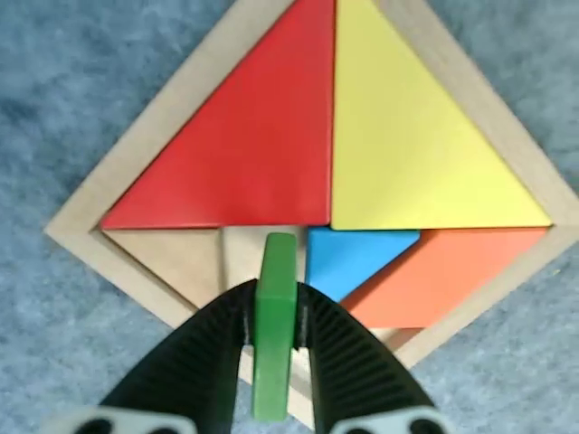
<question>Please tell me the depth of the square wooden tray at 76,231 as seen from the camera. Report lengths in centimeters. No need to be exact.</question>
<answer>12</answer>
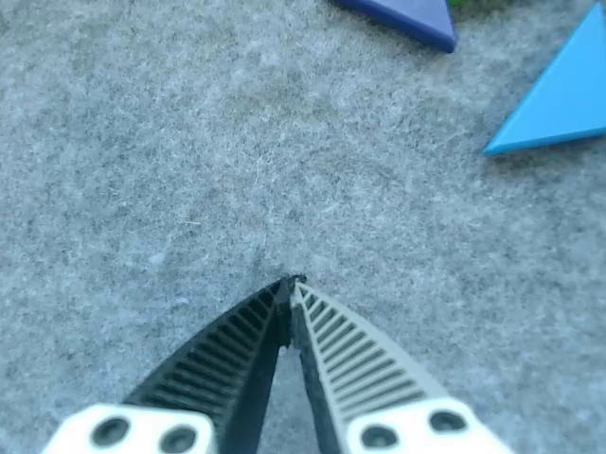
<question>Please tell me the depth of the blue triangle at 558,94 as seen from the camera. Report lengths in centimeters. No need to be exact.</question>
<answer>12</answer>
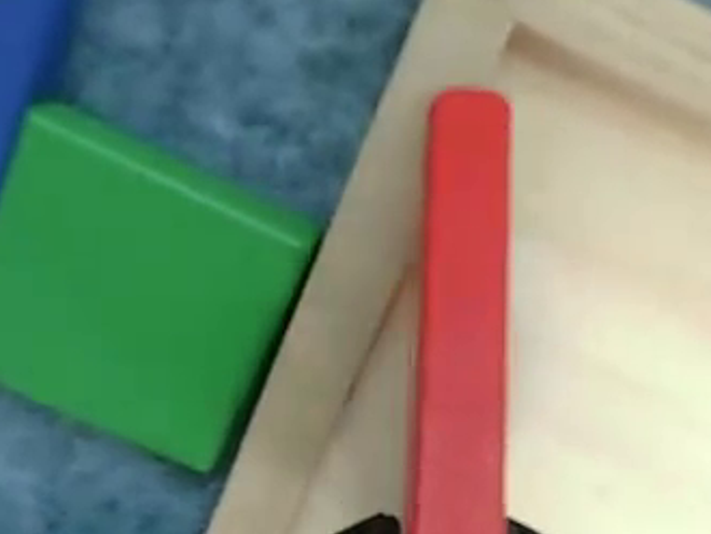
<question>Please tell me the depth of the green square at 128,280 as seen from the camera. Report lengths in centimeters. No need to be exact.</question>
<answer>12</answer>
